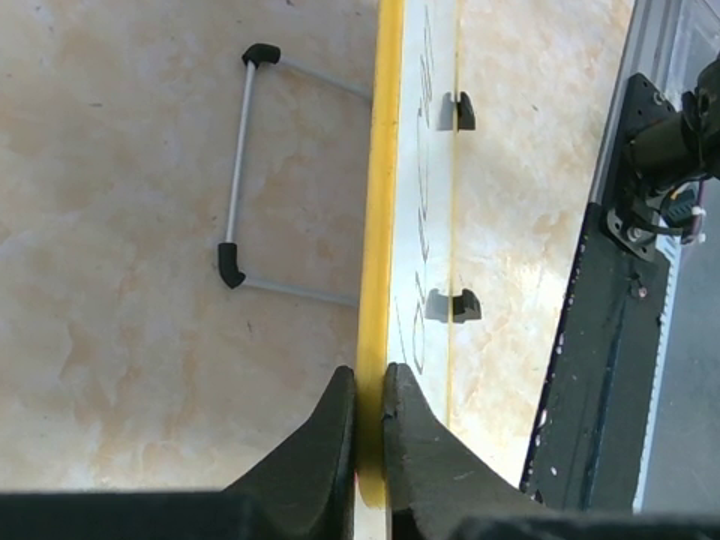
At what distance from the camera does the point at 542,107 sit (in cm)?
57.0

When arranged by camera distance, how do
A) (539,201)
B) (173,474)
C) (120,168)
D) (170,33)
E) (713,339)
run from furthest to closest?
(713,339) → (539,201) → (170,33) → (120,168) → (173,474)

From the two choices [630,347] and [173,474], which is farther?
[630,347]

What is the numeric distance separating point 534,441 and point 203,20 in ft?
1.20

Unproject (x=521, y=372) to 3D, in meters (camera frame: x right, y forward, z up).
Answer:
(0.121, 0.483, -0.077)

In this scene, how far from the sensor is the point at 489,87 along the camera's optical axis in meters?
0.54

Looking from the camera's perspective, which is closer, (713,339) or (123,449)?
(123,449)

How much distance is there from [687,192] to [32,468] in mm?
611

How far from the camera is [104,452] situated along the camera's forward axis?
0.31 m

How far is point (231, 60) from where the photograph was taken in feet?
1.32

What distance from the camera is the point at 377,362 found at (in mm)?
136

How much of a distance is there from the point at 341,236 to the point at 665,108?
43.9 cm

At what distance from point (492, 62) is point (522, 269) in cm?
17.8

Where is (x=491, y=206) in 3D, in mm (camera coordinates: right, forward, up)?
(102, 505, 49)

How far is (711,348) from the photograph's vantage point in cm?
62.6

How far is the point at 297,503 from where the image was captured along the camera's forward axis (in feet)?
0.24

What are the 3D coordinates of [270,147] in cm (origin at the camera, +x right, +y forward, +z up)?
(-5.5, 40.4, 7.5)

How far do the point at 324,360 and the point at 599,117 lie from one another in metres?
0.39

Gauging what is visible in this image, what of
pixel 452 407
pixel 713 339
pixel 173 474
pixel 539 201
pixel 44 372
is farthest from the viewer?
pixel 713 339

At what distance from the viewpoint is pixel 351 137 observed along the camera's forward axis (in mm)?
442

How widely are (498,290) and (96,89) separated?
302 mm

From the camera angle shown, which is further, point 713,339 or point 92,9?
point 713,339

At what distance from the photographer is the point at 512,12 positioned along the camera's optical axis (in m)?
0.58
